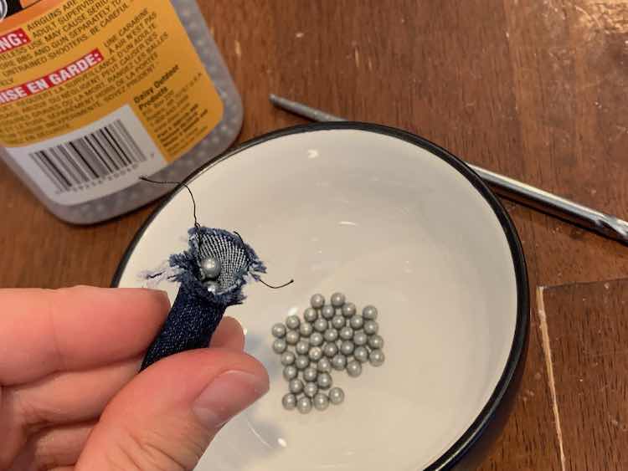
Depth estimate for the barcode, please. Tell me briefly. Around 12 inches.
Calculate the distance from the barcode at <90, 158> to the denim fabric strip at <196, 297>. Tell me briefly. Around 4 inches.
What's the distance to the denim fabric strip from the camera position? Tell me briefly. Maybe 9 inches.
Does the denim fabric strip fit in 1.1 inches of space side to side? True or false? True
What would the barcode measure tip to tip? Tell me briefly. Somewhere around 1 inch.
